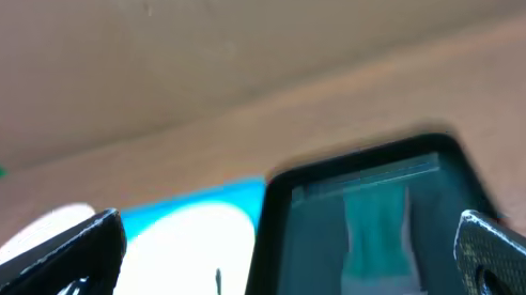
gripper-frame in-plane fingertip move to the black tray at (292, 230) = 0.2 cm right, 18.2 cm down
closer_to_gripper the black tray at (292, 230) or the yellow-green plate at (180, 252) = the black tray
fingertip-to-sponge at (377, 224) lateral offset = 7.7 cm right
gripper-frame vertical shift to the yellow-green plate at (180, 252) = 22.7 cm down
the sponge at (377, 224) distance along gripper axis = 15.9 cm
